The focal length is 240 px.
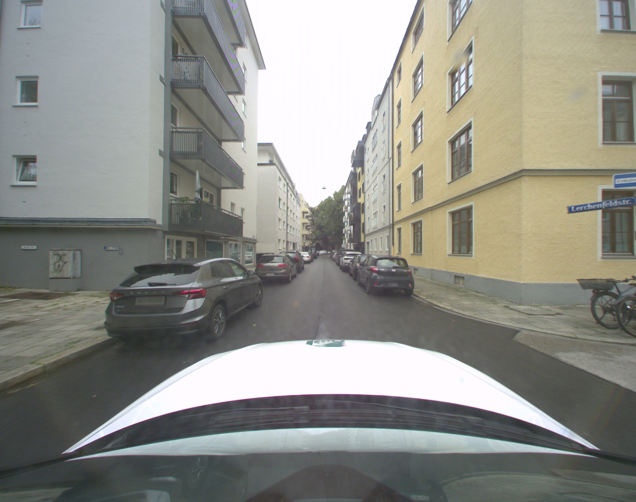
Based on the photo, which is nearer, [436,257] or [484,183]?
[484,183]

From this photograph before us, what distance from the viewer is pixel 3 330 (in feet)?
14.8

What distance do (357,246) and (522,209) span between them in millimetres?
33557

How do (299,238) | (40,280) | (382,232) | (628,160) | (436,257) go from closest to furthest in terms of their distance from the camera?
1. (628,160)
2. (40,280)
3. (436,257)
4. (382,232)
5. (299,238)

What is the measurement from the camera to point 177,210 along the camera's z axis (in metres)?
9.64

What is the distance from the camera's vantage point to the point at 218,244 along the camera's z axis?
46.9 feet

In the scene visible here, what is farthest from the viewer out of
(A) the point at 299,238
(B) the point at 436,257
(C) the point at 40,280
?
(A) the point at 299,238

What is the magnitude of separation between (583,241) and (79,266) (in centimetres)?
1614

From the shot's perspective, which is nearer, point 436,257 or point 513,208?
point 513,208

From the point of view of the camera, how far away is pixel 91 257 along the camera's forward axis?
831cm

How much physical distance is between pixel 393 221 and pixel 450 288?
10.5 meters

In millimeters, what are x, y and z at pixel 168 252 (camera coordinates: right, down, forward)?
(-6187, 133, 9585)

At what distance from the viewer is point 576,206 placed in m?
5.64

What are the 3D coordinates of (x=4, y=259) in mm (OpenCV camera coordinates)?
(-11135, 340, 8339)

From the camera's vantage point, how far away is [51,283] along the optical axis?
8017mm

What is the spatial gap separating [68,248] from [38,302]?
7.76 ft

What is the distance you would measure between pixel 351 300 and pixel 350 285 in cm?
326

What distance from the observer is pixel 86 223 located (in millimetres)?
8328

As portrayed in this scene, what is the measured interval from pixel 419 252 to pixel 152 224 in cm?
1356

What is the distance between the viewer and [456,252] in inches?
425

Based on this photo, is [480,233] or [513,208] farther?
[480,233]

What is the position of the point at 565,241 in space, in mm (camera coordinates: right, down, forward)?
(7189, -225, 7035)

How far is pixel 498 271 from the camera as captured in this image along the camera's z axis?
798 centimetres
